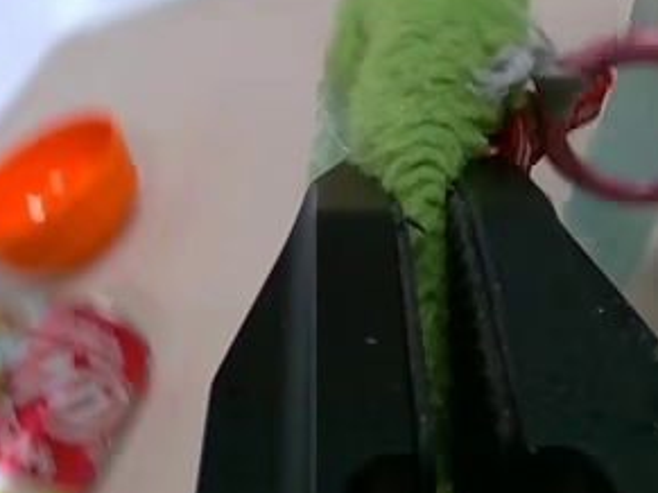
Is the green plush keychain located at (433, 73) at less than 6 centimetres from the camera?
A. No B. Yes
A. No
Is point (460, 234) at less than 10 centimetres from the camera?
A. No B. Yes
B. Yes
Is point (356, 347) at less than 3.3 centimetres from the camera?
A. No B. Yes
A. No
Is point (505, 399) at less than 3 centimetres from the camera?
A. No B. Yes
A. No
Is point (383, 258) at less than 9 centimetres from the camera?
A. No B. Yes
B. Yes
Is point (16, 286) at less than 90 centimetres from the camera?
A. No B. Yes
B. Yes
